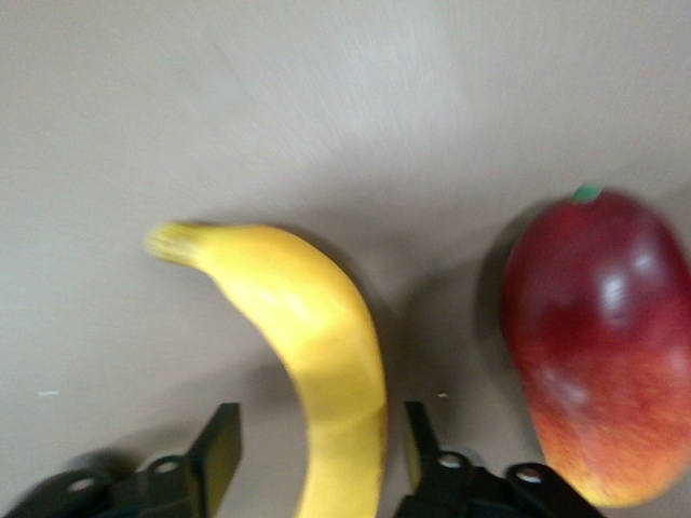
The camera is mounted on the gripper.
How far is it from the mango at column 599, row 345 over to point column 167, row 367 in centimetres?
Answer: 17.6 centimetres
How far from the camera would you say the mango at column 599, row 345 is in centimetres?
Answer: 12.7 centimetres
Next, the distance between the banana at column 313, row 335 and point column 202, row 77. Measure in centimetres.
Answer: 11.0 centimetres
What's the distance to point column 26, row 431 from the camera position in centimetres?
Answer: 20.3 centimetres
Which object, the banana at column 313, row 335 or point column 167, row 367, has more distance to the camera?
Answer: Point column 167, row 367
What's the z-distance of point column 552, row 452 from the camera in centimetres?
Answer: 15.9 centimetres
